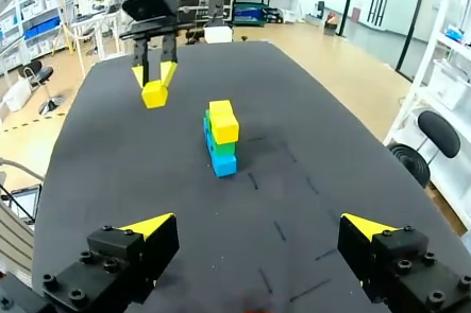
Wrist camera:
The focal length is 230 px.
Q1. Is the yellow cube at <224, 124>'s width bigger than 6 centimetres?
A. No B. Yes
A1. A

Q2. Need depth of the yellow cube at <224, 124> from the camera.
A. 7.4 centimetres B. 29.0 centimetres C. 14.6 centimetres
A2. B

